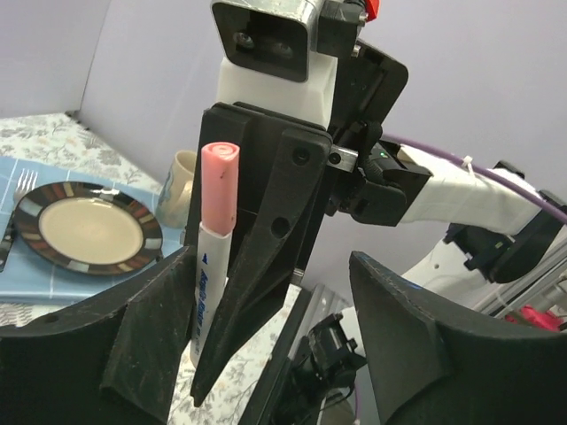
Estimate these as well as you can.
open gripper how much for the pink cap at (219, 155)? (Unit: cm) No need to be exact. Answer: 1 cm.
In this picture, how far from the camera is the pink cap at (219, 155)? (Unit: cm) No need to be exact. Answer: 11 cm.
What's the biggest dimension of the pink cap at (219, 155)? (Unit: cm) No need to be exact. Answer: 3 cm.
